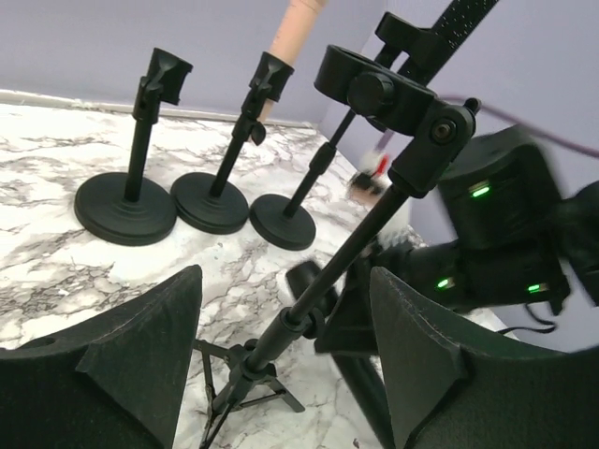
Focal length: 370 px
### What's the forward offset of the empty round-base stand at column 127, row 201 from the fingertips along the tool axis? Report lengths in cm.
21.7 cm

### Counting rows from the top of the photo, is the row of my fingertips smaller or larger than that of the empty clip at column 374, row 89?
Larger

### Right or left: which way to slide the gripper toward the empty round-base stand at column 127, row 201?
Left

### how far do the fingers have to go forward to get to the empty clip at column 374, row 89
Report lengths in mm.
52 mm

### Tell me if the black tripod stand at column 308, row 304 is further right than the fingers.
Yes

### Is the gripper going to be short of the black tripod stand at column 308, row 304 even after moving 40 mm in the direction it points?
No

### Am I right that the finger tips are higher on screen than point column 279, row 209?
No

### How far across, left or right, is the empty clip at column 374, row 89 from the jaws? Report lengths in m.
0.035 m right

